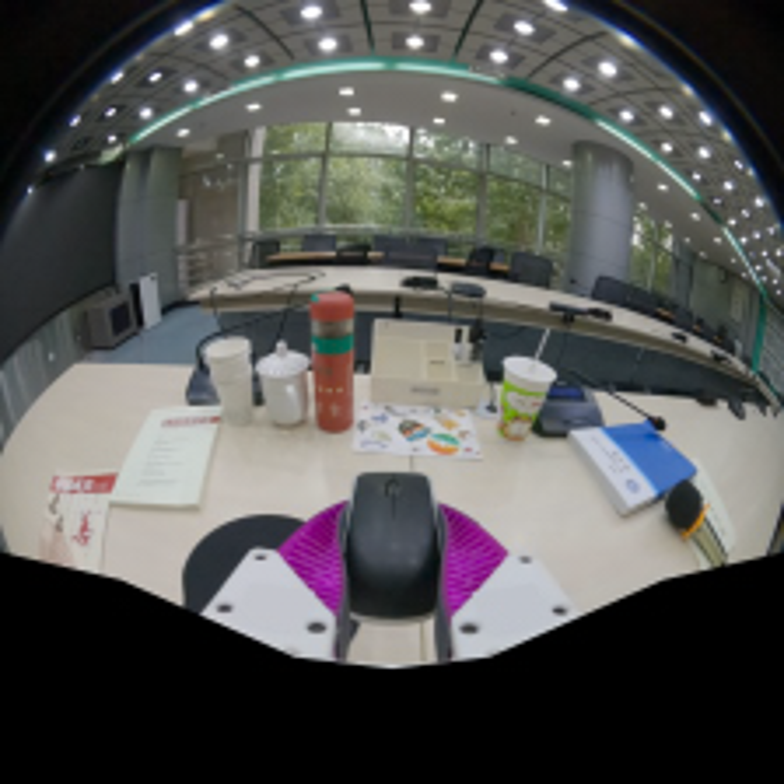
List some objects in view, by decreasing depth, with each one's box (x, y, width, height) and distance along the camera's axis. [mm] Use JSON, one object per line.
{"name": "beige storage box", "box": [371, 318, 115, 92], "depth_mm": 611}
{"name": "colorful sticker sheet", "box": [354, 402, 129, 56], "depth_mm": 527}
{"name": "white paper cup", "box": [214, 371, 38, 56], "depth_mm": 478}
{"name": "white lidded mug", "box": [256, 340, 52, 87], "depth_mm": 456}
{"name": "white paper cup", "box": [497, 357, 59, 84], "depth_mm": 440}
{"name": "white paper cup", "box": [203, 336, 49, 42], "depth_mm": 435}
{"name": "red thermos bottle", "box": [312, 290, 42, 144], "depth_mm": 418}
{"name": "blue white book", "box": [570, 420, 126, 94], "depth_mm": 412}
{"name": "white paper booklet", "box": [112, 406, 108, 102], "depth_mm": 378}

